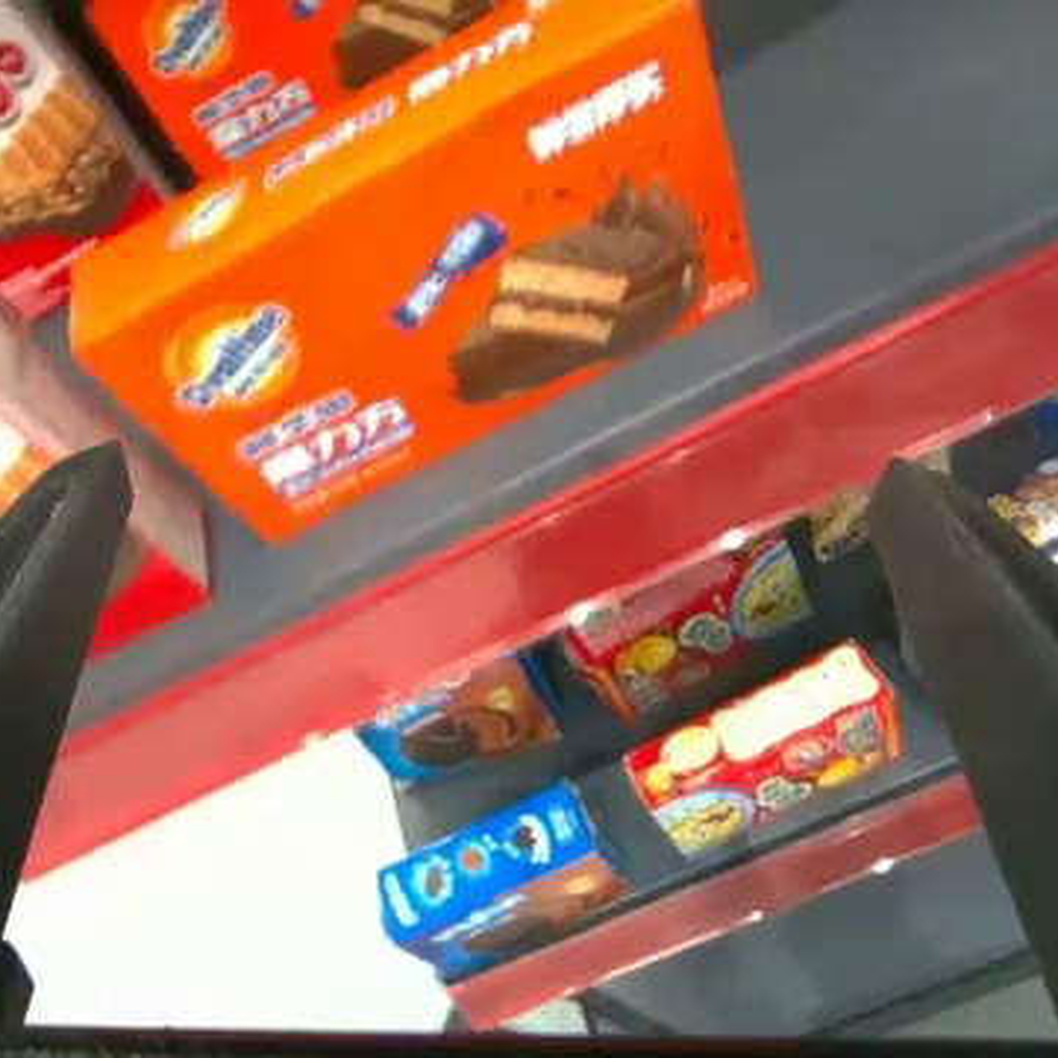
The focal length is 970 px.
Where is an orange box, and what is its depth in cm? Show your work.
Pixel: (471, 239)
Endpoints: (138, 413), (715, 102)
Size in the image = sqrt((715 - 138)**2 + (413 - 102)**2) = 655 px
Physical size ~ 16.5 cm
Depth = focal length * physical size / size in the image = 970 * 16.5 / 655 = 24.4 cm
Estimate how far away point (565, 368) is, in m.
0.285
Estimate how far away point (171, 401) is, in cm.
25.9
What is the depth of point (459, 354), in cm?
27.0
